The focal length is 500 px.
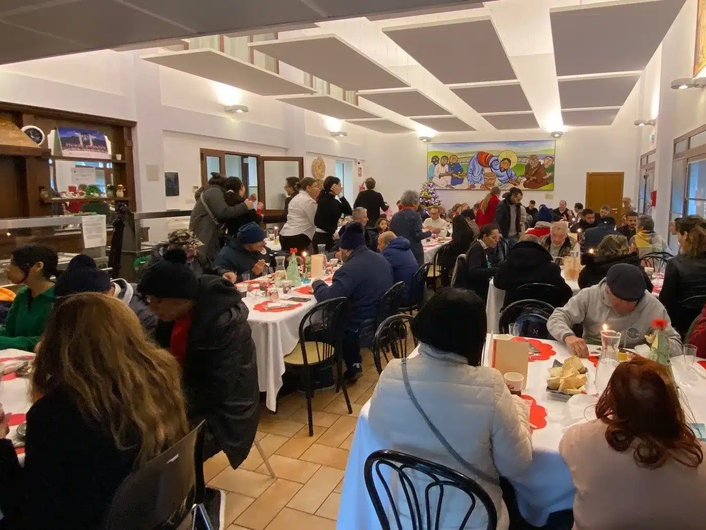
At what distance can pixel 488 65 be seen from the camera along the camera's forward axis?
6.39 meters

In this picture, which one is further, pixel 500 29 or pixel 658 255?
pixel 500 29

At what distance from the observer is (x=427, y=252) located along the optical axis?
7150 millimetres

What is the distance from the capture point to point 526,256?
3.64 metres

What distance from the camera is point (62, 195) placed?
20.4 ft

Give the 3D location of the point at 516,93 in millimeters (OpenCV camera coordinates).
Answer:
(2654, -2781, 8130)

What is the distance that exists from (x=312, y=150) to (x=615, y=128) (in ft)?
26.0

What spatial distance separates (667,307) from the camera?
135 inches

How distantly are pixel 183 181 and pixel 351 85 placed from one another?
3.22m

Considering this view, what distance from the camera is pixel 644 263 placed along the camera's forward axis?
4820 millimetres

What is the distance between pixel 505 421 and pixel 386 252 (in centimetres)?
337

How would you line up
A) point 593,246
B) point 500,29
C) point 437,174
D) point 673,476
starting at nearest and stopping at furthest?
point 673,476 < point 593,246 < point 500,29 < point 437,174

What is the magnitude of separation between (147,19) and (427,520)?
11.0 ft

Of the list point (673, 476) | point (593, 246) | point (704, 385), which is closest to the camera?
point (673, 476)

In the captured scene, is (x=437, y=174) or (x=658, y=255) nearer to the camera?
(x=658, y=255)

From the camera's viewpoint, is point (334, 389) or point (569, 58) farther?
point (569, 58)

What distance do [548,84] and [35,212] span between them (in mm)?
9509

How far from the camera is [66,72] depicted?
625 centimetres

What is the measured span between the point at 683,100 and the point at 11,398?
26.4 feet

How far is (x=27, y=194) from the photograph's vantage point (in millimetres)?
5803

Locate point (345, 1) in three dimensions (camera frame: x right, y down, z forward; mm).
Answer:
(-43, -1537, 2932)

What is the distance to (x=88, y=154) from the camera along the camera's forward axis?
6.46m

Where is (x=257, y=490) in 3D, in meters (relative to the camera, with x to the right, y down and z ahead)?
(-0.52, 1.22, 2.72)
